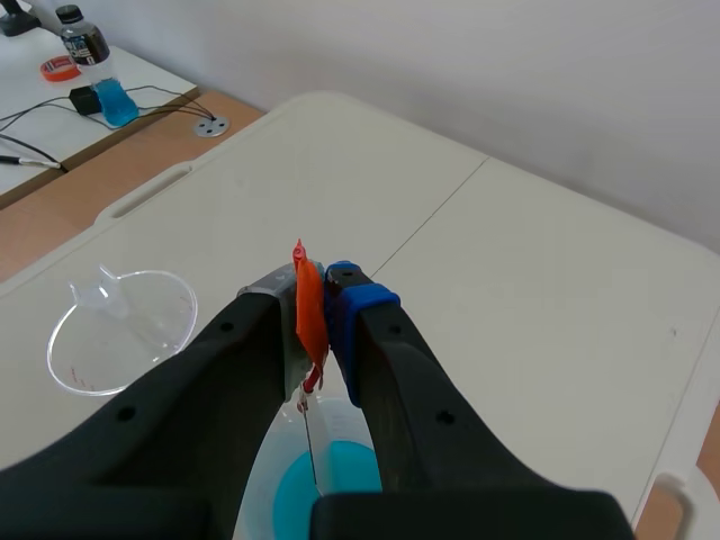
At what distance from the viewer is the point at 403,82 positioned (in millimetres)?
683

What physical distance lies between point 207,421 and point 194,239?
1.309ft

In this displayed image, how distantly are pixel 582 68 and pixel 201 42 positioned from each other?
779 mm

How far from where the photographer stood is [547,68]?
1.751 feet

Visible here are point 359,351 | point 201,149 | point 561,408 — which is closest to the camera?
point 359,351

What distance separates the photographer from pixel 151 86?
1.010 meters

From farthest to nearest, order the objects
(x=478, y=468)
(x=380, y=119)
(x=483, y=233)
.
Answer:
(x=380, y=119), (x=483, y=233), (x=478, y=468)

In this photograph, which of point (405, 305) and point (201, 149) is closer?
point (405, 305)

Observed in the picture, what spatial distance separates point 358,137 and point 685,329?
38.6cm

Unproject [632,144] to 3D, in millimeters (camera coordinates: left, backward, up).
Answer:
(-323, -529, 150)

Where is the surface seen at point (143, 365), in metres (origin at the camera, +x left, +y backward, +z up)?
(0.173, -0.339, -0.076)

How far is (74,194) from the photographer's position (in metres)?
0.816

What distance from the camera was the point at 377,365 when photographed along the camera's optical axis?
87 millimetres

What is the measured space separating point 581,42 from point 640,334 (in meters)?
0.336

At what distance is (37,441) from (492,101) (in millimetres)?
625

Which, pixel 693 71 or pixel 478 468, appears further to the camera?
pixel 693 71

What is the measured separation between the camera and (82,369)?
0.288 meters

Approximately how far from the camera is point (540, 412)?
0.328 meters

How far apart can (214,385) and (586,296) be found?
382 millimetres

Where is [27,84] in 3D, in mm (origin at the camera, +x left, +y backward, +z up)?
(803, -1027, 433)

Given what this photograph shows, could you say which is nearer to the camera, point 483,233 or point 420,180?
point 483,233

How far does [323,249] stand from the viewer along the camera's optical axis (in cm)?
42.9

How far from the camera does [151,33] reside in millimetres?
1028
